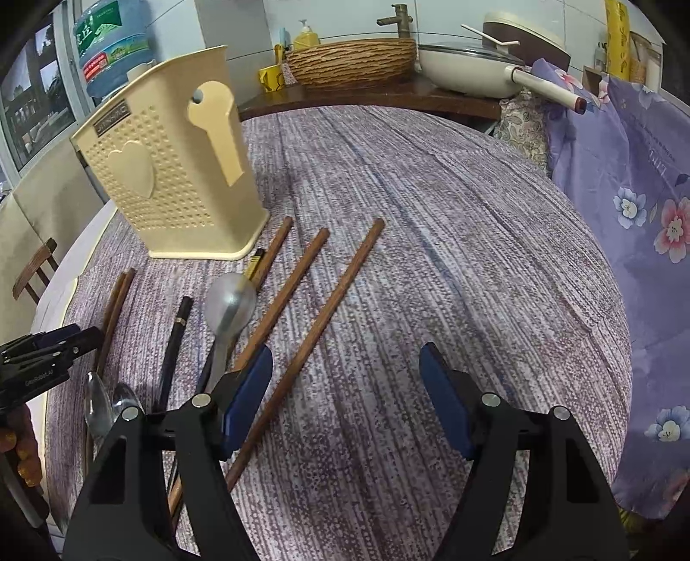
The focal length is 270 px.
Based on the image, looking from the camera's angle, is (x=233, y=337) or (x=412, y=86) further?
(x=412, y=86)

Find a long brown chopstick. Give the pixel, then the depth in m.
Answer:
(325, 318), 0.151 m

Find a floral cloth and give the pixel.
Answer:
(625, 216)

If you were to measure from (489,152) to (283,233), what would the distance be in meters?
0.268

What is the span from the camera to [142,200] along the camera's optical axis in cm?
15.8

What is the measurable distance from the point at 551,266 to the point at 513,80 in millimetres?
509

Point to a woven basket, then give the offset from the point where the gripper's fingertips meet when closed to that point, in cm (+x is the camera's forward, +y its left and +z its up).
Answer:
[349, 60], offset (34.7, -0.9, 55.9)

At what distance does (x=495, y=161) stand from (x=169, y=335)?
14.42 inches

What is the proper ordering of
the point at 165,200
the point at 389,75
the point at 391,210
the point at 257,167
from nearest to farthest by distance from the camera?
the point at 165,200, the point at 391,210, the point at 257,167, the point at 389,75

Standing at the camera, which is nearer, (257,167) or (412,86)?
(257,167)

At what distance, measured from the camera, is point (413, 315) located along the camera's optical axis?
14.7 centimetres

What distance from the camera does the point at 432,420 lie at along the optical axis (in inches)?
4.28

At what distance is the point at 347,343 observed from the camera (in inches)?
5.59

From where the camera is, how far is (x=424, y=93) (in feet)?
1.597

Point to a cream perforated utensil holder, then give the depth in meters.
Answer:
(173, 172), 0.134 meters

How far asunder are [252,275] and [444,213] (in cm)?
15.5

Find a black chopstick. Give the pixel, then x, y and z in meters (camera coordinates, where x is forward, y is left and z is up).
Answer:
(177, 337), at (0.152, 0.115, -0.040)

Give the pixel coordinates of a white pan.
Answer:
(474, 73)

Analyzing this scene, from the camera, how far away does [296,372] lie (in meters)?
0.133

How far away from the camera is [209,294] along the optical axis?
15.3 cm

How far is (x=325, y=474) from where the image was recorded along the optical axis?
9.8 centimetres

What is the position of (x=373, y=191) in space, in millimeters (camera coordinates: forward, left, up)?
(231, -25, 79)

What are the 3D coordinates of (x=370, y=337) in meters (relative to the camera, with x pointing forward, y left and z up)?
(0.142, -0.013, -0.032)
